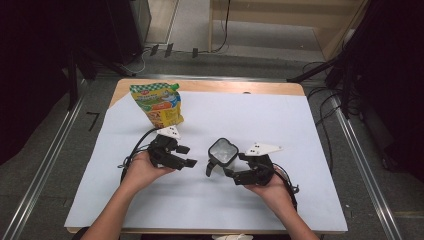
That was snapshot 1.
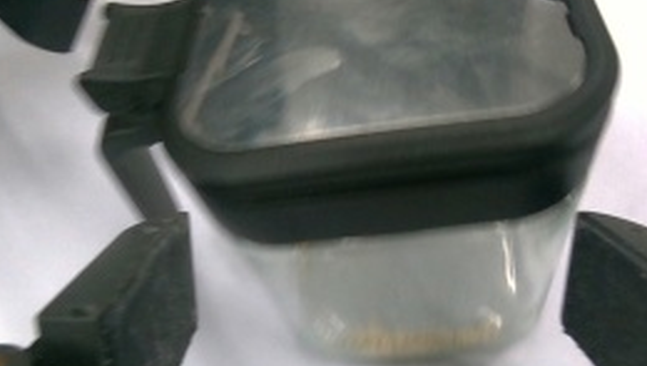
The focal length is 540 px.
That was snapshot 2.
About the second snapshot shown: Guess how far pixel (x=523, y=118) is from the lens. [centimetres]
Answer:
7.5cm
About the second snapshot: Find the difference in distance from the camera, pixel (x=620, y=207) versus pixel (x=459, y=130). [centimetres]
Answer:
8.5cm
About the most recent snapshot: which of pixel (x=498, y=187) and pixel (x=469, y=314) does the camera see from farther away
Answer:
pixel (x=469, y=314)
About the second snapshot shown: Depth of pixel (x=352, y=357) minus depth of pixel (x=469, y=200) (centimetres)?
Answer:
7.1cm
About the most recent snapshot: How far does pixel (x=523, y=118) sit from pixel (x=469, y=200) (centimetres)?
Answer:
1.4cm
